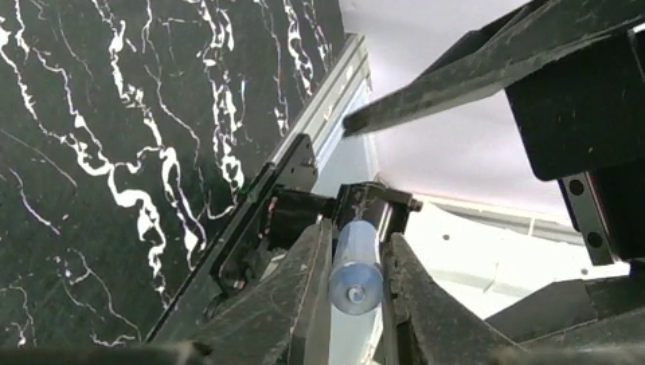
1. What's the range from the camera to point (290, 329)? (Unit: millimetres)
81 millimetres.
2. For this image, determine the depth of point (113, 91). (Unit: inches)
15 inches.
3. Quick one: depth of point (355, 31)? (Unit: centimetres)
74 centimetres.
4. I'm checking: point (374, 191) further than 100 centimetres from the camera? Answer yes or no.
No.
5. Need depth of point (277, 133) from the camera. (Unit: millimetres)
590 millimetres.
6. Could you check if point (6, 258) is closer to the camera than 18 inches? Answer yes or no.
Yes.
